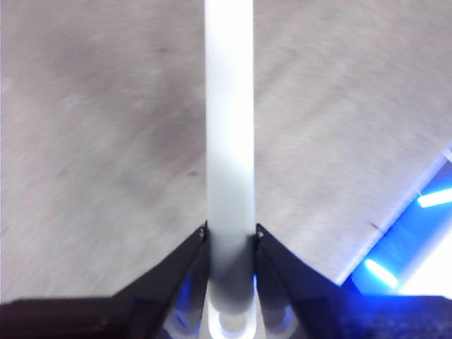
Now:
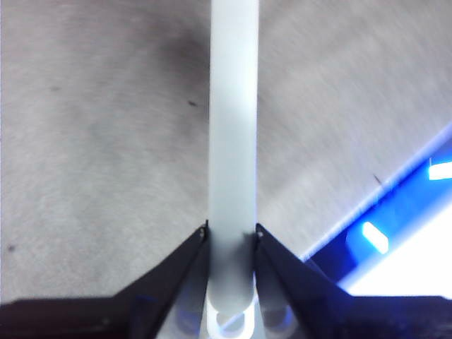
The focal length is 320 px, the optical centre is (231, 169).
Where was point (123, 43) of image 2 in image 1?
[126, 125]
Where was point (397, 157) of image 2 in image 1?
[390, 204]
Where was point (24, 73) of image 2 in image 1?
[32, 161]
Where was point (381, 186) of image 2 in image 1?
[378, 230]
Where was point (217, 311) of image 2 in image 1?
moved
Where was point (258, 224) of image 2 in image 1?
on the gripper
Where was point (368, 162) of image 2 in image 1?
[363, 211]
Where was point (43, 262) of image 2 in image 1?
out of view
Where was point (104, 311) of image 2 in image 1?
on the gripper
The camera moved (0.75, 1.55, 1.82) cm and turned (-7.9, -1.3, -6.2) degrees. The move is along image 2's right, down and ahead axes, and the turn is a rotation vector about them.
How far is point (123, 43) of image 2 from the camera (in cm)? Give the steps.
In image 1: (126, 125)
Lens distortion: small
With the camera's turn undone = (126, 125) rotated by (7.9, 1.3, 6.2) degrees = (139, 68)
Shift in y = 68 - 43 = 25 px
Pixels from centre = 68 - 169 = -101 px
Depth = (focal length * move down - pixels from centre * move ahead) / shift = (320 * 1.55 - (-101) * 1.82) / 25 = (496 - (-183.82)) / 25 = 679.82 / 25 = 27.2 cm
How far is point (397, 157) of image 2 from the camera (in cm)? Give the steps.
In image 1: (390, 204)
Lens distortion: small
With the camera's turn undone = (390, 204) rotated by (7.9, 1.3, 6.2) degrees = (395, 177)
Shift in y = 177 - 157 = 20 px
Pixels from centre = 177 - 169 = 8 px
Depth = (focal length * move down - pixels from centre * move ahead) / shift = (320 * 1.55 - 8 * 1.82) / 20 = (496 - 14.56) / 20 = 481.44 / 20 = 24.1 cm
